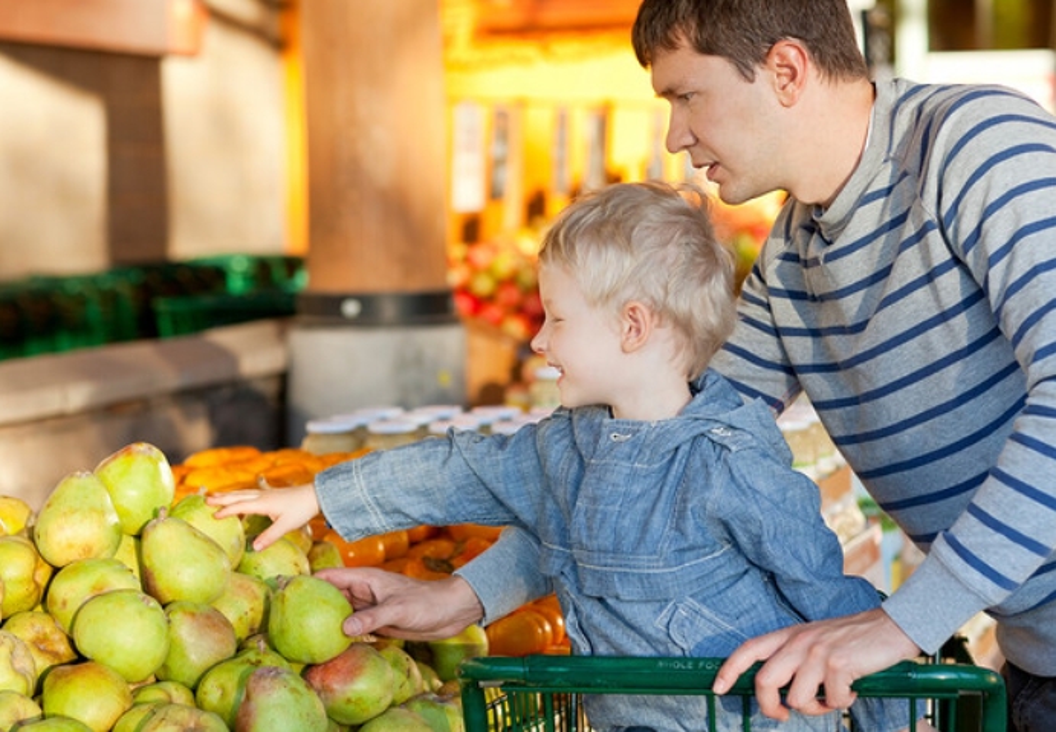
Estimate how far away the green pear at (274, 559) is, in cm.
222.1
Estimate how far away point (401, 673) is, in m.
2.098
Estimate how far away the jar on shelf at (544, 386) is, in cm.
453.1
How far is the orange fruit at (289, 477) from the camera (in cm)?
292.6
